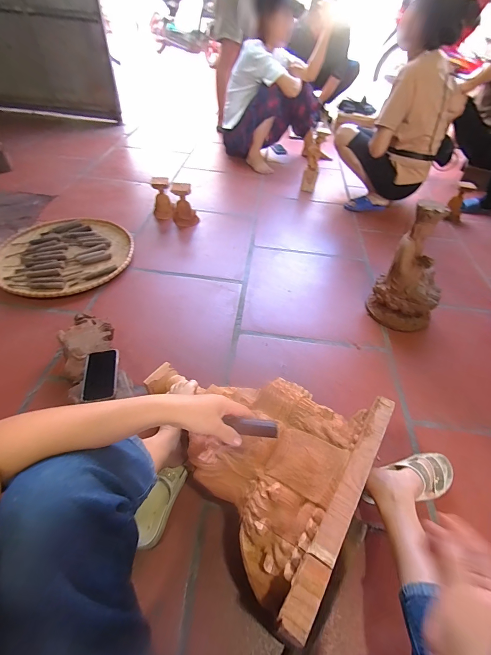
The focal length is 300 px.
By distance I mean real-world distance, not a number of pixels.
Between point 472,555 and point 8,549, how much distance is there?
440 mm

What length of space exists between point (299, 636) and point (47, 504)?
351 millimetres

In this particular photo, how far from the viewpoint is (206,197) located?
1.595m

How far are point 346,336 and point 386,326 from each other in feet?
0.499

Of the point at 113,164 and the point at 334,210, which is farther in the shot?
the point at 113,164

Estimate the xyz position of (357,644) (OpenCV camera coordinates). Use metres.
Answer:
(0.196, 0.554, 0.526)

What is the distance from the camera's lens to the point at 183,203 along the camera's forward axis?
1336 mm

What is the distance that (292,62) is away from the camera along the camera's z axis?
170.4 cm

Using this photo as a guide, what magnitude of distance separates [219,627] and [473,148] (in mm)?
2568

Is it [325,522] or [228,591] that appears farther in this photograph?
[228,591]

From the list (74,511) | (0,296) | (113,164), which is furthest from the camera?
(113,164)

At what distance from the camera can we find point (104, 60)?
78.26 inches

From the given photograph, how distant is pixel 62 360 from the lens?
2.804 ft

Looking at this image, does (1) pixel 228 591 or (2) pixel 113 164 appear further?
(2) pixel 113 164

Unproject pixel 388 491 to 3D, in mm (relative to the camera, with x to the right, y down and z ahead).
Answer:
(294, 337, 619)

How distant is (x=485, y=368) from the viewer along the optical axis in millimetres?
986

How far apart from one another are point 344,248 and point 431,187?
1.137m

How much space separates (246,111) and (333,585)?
2.038 metres

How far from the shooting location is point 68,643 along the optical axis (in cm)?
27.4

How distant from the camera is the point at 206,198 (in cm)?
158.6

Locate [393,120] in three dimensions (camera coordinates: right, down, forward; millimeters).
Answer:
(622, -870, 1264)

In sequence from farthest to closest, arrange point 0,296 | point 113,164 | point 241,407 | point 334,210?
point 113,164 → point 334,210 → point 0,296 → point 241,407

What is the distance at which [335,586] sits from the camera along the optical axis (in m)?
0.561
